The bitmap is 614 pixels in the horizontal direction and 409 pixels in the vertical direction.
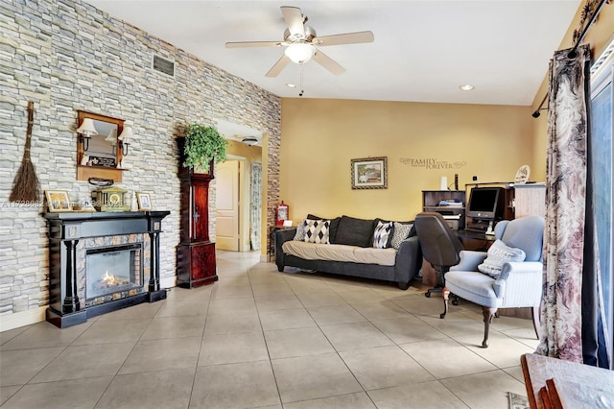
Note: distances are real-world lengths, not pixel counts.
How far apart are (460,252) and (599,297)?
1596 millimetres

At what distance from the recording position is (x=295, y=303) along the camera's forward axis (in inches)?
150

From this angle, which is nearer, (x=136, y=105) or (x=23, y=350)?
(x=23, y=350)

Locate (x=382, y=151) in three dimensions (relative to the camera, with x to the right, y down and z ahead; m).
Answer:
(1.33, -0.94, 5.73)

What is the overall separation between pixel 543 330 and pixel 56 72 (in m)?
4.76

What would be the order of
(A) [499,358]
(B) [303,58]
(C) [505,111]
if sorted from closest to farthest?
1. (A) [499,358]
2. (B) [303,58]
3. (C) [505,111]

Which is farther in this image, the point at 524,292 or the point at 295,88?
the point at 295,88

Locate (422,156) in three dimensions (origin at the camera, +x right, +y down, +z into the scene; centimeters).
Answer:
(195, -82, 547)

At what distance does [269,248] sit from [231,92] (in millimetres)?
2922

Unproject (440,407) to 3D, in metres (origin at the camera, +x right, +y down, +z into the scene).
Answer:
(0.77, 1.16, 1.86)

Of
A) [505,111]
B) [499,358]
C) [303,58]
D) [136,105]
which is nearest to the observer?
[499,358]

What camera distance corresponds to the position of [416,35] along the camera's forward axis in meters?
3.33

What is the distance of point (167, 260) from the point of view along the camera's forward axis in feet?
14.5

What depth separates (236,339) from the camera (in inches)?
109

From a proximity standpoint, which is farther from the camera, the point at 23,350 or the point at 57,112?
the point at 57,112

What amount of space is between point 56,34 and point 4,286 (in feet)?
8.05

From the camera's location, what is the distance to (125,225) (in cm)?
358

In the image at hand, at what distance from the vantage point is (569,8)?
2.68 metres

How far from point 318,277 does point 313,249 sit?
46cm

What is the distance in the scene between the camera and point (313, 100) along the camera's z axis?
6.27 meters

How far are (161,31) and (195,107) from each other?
107 centimetres

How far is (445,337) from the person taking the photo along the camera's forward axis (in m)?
2.85

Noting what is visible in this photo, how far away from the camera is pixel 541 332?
224cm
